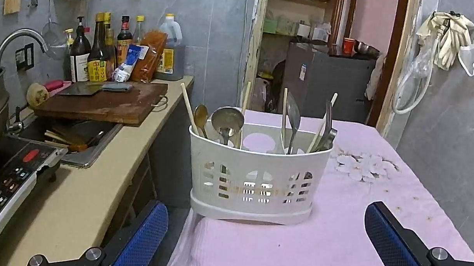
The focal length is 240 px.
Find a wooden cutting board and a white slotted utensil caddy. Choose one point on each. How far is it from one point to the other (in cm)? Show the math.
Wooden cutting board: pixel (129, 108), depth ~ 50.6 cm
White slotted utensil caddy: pixel (271, 186), depth ~ 29.7 cm
Difference in the image plane ~ 36.0 cm
Depth difference = 50.6 - 29.7 = 20.9 cm
Total distance = sqrt(difference in the image plane**2 + depth difference**2) = sqrt(36.0**2 + 20.9**2) = 41.6 cm
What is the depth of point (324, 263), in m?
0.278
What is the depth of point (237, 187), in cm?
29.7
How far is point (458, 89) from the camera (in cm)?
74.5
